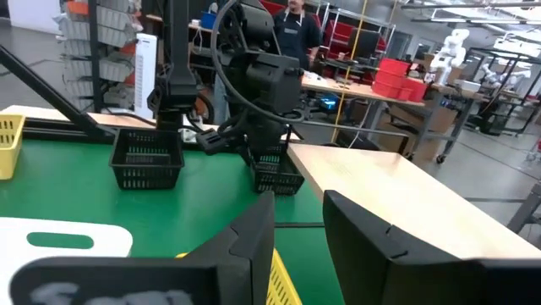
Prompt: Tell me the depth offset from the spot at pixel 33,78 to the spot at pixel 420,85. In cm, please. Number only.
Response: 225.9

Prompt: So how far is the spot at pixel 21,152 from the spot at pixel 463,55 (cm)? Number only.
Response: 349.1

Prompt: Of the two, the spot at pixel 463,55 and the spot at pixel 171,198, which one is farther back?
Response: spot at pixel 463,55

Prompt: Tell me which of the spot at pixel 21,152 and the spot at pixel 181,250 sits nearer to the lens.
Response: spot at pixel 181,250

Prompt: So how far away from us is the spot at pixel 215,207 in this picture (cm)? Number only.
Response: 44.8

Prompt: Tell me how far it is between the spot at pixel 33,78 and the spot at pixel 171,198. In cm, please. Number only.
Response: 33.3

